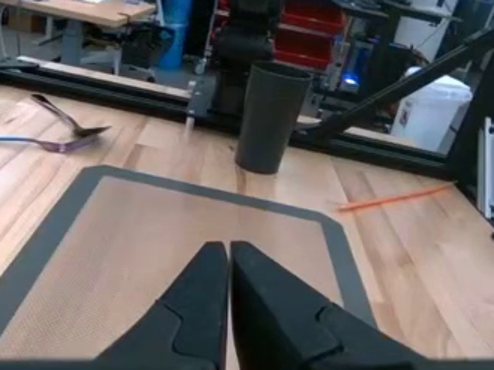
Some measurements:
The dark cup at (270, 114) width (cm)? Roughly 7.0cm.
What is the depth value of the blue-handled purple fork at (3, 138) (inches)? Somewhere near 22.7in.
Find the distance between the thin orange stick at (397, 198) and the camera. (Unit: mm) The thin orange stick at (397, 198) sits about 654mm away.
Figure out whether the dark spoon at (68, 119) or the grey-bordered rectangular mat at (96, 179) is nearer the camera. The grey-bordered rectangular mat is closest.
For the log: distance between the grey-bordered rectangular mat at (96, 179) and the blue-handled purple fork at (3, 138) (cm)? Around 13.7cm.
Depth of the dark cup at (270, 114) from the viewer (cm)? It's roughly 60.1cm from the lens.
